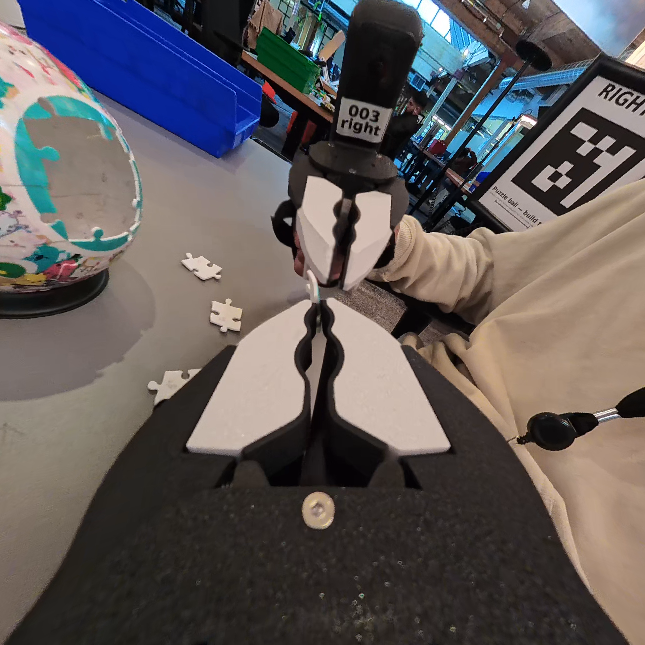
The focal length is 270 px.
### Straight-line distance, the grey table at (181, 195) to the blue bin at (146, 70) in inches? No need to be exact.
8 inches.

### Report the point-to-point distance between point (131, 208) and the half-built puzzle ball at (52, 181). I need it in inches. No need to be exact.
2 inches.

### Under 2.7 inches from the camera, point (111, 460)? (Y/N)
N.

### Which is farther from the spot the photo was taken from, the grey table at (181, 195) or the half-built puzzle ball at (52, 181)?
The grey table.

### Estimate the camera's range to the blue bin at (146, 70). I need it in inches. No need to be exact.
15 inches.

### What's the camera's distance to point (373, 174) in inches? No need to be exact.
8 inches.

